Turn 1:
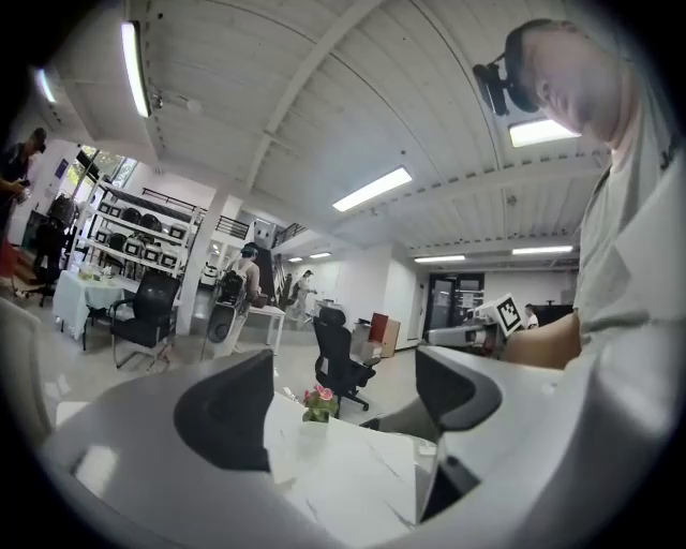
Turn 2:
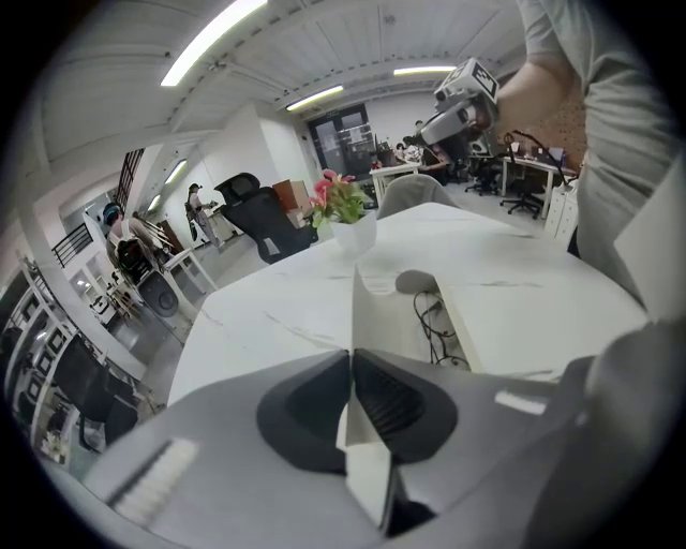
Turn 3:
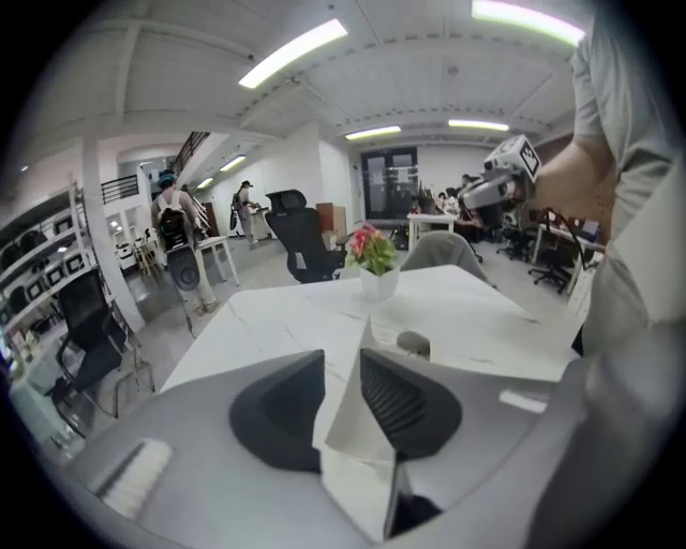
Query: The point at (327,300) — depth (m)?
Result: roughly 0.37 m
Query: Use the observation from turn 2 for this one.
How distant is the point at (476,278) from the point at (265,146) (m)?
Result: roughly 3.91 m
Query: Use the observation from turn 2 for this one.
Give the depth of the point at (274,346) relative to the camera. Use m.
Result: roughly 0.19 m
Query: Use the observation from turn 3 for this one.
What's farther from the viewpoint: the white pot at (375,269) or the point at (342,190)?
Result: the point at (342,190)
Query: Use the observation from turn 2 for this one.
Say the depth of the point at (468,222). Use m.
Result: roughly 0.30 m
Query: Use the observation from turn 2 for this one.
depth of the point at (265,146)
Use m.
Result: roughly 2.55 m
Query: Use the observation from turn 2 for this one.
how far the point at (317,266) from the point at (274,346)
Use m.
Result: roughly 0.17 m
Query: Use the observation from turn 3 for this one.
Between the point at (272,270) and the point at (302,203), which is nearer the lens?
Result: the point at (302,203)
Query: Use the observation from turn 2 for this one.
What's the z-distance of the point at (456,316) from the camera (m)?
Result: roughly 0.14 m
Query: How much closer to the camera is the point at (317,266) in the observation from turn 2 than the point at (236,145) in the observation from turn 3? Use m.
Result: 2.63 m
